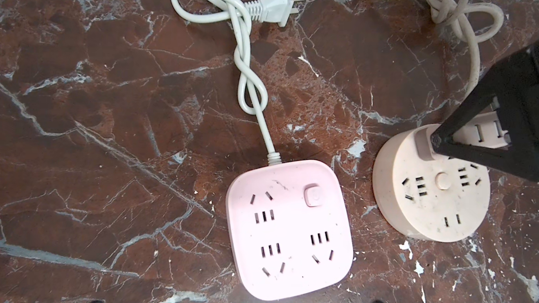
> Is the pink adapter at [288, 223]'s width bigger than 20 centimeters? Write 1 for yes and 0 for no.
0
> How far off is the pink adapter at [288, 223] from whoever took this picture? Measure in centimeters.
Estimated at 21.4 centimeters.
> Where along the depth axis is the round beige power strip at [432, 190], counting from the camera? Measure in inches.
The depth is 9.3 inches.
